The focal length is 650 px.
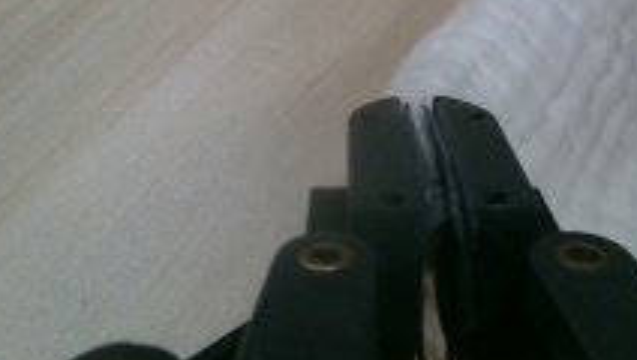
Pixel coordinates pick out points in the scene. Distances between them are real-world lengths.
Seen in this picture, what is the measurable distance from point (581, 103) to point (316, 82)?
57 millimetres

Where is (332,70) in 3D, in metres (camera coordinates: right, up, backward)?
(0.003, 0.024, -0.142)

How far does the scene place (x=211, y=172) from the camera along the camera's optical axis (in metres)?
0.127

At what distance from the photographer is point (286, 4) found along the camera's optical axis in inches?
5.75

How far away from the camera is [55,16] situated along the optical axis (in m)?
0.132

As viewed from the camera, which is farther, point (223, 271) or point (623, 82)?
point (623, 82)

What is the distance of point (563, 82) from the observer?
0.134m

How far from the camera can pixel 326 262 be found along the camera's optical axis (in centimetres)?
7.2

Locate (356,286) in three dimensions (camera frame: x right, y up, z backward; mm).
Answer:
(4, -11, -67)

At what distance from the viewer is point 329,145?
0.135 metres

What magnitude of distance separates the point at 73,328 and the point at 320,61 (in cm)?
7.1

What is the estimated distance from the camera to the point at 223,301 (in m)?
0.119

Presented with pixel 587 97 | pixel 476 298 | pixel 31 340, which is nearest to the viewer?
pixel 476 298

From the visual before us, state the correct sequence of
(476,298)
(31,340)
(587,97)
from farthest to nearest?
(587,97), (31,340), (476,298)

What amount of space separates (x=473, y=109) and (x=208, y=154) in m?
0.055

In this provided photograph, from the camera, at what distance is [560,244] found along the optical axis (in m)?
0.072

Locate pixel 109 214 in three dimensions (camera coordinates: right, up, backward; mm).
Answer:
(-37, -6, -120)

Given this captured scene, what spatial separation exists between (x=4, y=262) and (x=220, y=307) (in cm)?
3.7

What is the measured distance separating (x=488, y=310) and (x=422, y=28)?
0.301ft

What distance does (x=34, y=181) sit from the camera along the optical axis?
0.119 metres

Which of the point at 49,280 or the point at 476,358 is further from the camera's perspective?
the point at 49,280

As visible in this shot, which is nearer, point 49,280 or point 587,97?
point 49,280
